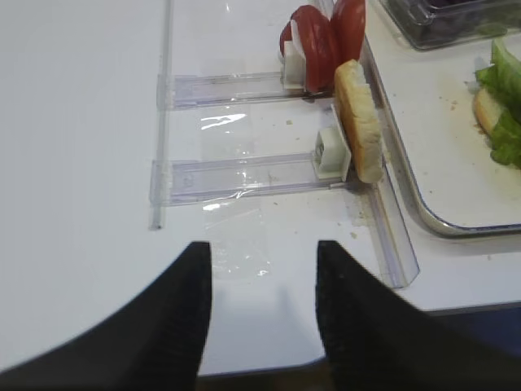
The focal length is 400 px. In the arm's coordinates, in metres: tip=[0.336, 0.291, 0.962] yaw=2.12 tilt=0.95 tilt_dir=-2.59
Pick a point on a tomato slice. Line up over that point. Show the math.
Tomato slice: pixel (348, 19)
Spot straight below the gripper: (265, 357)
Gap right in the picture ≈ 0.071 m
Gap up in the picture ≈ 0.240 m
Picture right, in the arm's axes = (cos(yaw), sin(yaw)) = (cos(2.12), sin(2.12)) = (-0.522, 0.853)
Picture up, in the arm's axes = (-sin(yaw), cos(yaw)) = (-0.853, -0.522)
Move = gap right * picture right + gap up * picture up = 0.071 * (-0.522, 0.853) + 0.240 * (-0.853, -0.522) = (-0.242, -0.065) m
New position = tip + move = (0.336, 0.291) + (-0.242, -0.065) = (0.094, 0.226) m
Length of the move = sqrt((-0.242)^2 + (-0.065)^2) = 0.251 m
Lined up to begin with (within 0.02 m)? 0.251 >= 0.02, so no
